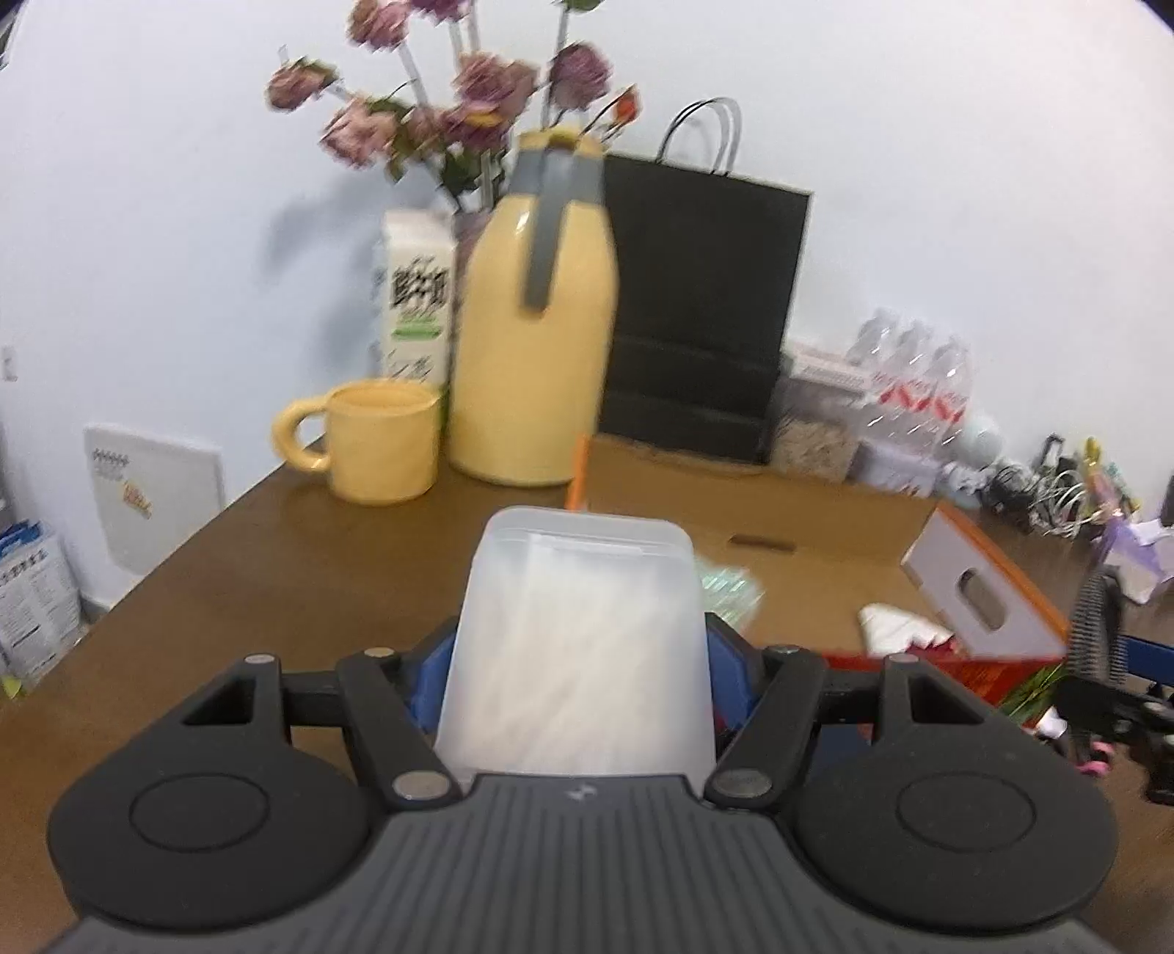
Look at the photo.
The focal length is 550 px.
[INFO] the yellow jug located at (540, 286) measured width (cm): 13.0
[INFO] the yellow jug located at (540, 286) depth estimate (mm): 394
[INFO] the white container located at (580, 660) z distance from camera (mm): 112
